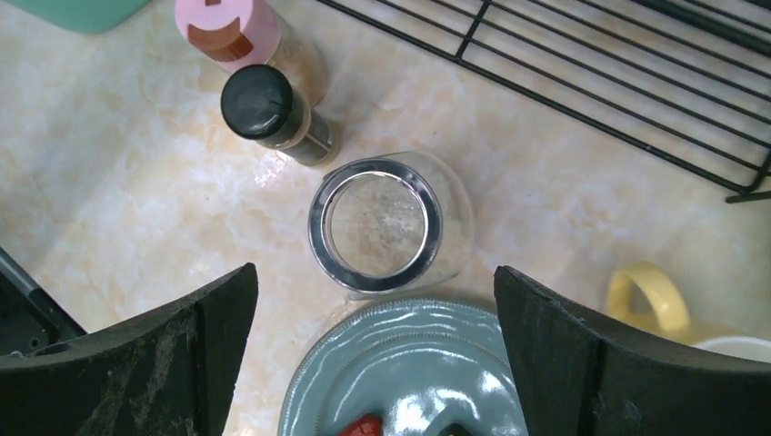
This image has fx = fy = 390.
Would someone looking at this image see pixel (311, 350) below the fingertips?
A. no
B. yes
B. yes
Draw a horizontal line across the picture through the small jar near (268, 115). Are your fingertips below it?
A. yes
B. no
A. yes
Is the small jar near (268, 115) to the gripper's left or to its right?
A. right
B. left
B. left
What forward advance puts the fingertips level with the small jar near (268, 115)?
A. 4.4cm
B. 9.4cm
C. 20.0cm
B. 9.4cm
